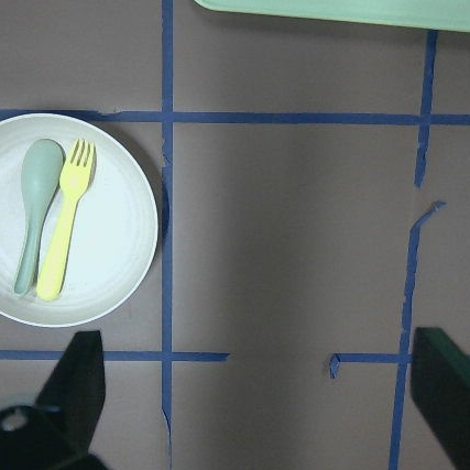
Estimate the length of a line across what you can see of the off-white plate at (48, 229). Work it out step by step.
Real size ≈ 19.9 cm
Opposite edges: (48, 115), (48, 326)
Apparent size = 326 - 115 = 211 px
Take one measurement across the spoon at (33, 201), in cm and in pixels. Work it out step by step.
Real size ≈ 14.7 cm
Opposite edges: (14, 288), (48, 139)
Apparent size = sqrt((48 - 14)^2 + (288 - 139)^2) = 153 px
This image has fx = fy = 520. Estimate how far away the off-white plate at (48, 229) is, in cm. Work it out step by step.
Depth = focal length * real size / apparent size = 520 * 19.9 / 211 = 49.0 cm
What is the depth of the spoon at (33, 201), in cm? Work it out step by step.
Depth = focal length * real size / apparent size = 520 * 14.7 / 153 = 50.0 cm
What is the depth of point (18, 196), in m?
0.487
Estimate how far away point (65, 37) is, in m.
0.462
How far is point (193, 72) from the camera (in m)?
0.468
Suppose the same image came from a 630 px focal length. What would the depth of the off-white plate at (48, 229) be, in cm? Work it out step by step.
Depth = focal length * real size / apparent size = 630 * 19.9 / 211 = 59.4 cm
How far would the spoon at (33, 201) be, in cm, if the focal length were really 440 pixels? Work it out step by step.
Depth = focal length * real size / apparent size = 440 * 14.7 / 153 = 42.3 cm
